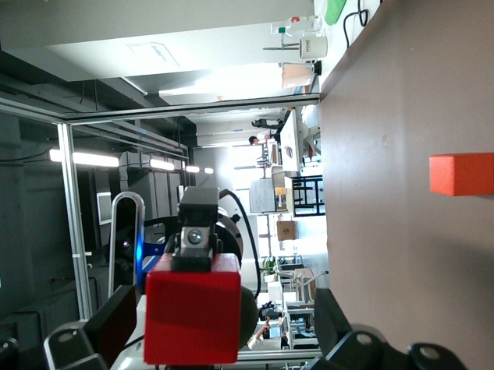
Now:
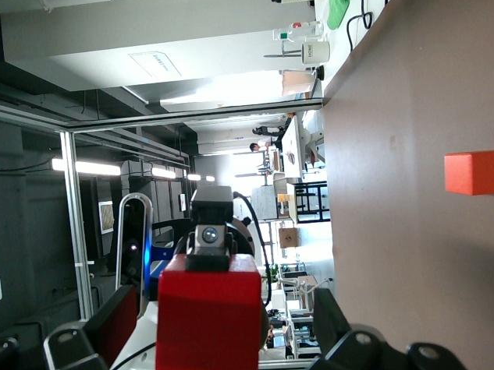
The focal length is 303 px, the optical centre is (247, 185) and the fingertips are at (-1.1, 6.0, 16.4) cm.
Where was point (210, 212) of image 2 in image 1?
[196, 214]
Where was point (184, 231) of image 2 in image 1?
[174, 229]
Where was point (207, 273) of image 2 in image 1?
[191, 273]
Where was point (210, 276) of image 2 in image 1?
[193, 276]
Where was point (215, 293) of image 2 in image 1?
[196, 291]
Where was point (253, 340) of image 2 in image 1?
[233, 335]
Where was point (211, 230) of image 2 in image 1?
[196, 232]
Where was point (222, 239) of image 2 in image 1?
[207, 240]
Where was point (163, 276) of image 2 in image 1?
[151, 275]
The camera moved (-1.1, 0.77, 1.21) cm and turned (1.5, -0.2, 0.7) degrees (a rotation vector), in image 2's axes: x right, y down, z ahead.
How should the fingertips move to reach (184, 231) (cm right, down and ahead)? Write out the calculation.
In image 1: (174, 229)
Lens distortion: small
With the camera's turn undone = (174, 229) rotated by (-1.5, 0.2, -0.7) degrees = (175, 238)
Disparity in x = 175 - 184 = -9 px, too small to triangulate
Depth by eye: about 30.7 cm
Right of the camera = (x - centre x) * depth / focal length = (184 - 247) * 30.7 / 303 = -6.4 cm
Down from the camera = (y - centre y) * depth / focal length = (231 - 185) * 30.7 / 303 = 4.7 cm
Offset = (right, down, depth) - fingertips = (-6.4, 4.7, 30.7) - (-1.1, 6.0, 16.4) = (-5.3, -1.3, 14.3) cm
Between the fingers? no
